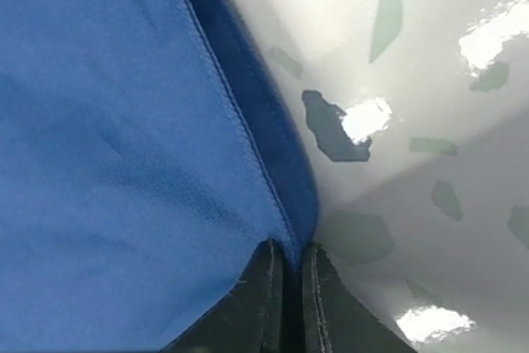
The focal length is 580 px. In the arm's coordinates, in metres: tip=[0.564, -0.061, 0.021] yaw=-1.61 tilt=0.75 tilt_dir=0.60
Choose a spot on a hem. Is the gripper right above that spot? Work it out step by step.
Hem: pixel (291, 255)
Going straight down, the gripper lands at: (299, 252)
Offset right in the image ~ 0.004 m
Offset up in the image ~ 0.004 m
Image right, in the arm's axes = (cos(yaw), sin(yaw)) = (cos(-1.61), sin(-1.61)) = (-0.039, -0.999)
Image up, in the arm's axes = (-sin(yaw), cos(yaw)) = (0.999, -0.039)
Move = offset right * image right + offset up * image up = 0.004 * (-0.039, -0.999) + 0.004 * (0.999, -0.039) = (0.004, -0.004) m
Target = tip + move = (0.564, -0.061) + (0.004, -0.004) = (0.568, -0.065) m
Length of the move = sqrt(0.004**2 + (-0.004)**2) = 0.006 m
Lined up (within 0.02 m)? 0.006 < 0.02, so yes
